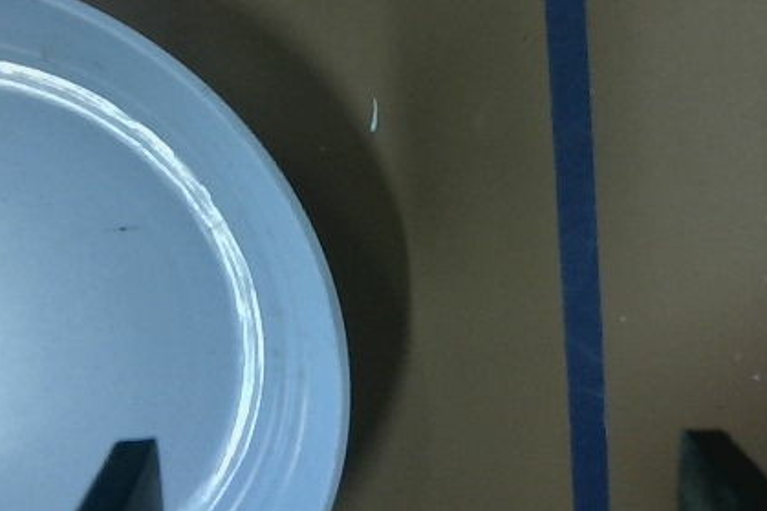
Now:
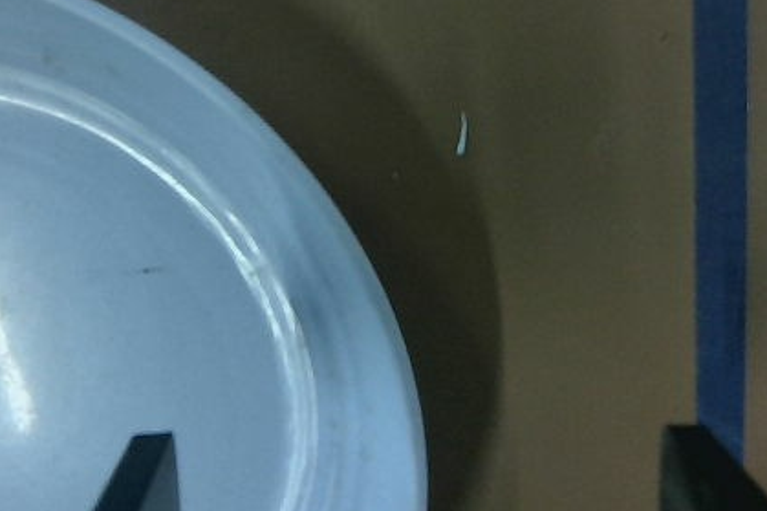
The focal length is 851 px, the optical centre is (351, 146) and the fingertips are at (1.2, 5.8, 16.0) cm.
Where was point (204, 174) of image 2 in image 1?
[173, 147]
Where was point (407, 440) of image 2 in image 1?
[336, 365]
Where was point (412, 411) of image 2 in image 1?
[340, 340]
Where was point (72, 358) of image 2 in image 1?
[59, 303]
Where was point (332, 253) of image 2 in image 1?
[275, 209]
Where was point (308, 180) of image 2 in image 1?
[259, 150]
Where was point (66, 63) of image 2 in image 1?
[61, 58]
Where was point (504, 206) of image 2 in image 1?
[408, 172]
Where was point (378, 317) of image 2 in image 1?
[311, 259]
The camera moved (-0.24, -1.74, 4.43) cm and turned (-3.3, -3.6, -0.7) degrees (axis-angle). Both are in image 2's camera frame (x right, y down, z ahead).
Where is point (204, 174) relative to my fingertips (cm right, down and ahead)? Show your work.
Same point in image 1: (173, 147)
Lens distortion: small
Without the rotation = (173, 147) rotated by (3.3, 3.6, 0.7) degrees = (228, 96)
Shift in y = 96 - 174 = -78 px
Pixels from centre = 96 - 146 = -50 px
Depth = (focal length × move down - pixels from centre × move ahead) / shift = (851 × (-1.74) - (-50) × 4.43) / (-78) = (-1480.74 - (-221.5)) / (-78) = -1259.24 / (-78) = 16.1 cm
Right of the camera = (x - centre x) × depth / focal length = (204 - 351) × 16.1 / 851 = -2.8 cm
Down from the camera = (y - centre y) × depth / focal length = (174 - 146) × 16.1 / 851 = 0.5 cm
Offset = (right, down, depth) - fingertips = (-2.8, 0.5, 16.1) - (1.2, 5.8, 16.0) = (-4.0, -5.3, 0.1) cm
Would the fingertips close on that exact spot? no
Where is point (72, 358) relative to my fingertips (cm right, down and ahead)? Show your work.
Same point in image 1: (59, 303)
Lens distortion: small
Without the rotation = (59, 303) rotated by (3.3, 3.6, 0.7) degrees = (118, 247)
Shift in y = 247 - 358 = -111 px
Pixels from centre = 247 - 146 = 101 px
Depth = (focal length × move down - pixels from centre × move ahead) / shift = (851 × (-1.74) - 101 × 4.43) / (-111) = (-1480.74 - 447.43) / (-111) = -1928.17 / (-111) = 17.4 cm
Right of the camera = (x - centre x) × depth / focal length = (72 - 351) × 17.4 / 851 = -5.7 cm
Down from the camera = (y - centre y) × depth / focal length = (358 - 146) × 17.4 / 851 = 4.3 cm
Offset = (right, down, depth) - fingertips = (-5.7, 4.3, 17.4) - (1.2, 5.8, 16.0) = (-6.9, -1.5, 1.4) cm
Would the fingertips close on that exact spot? no
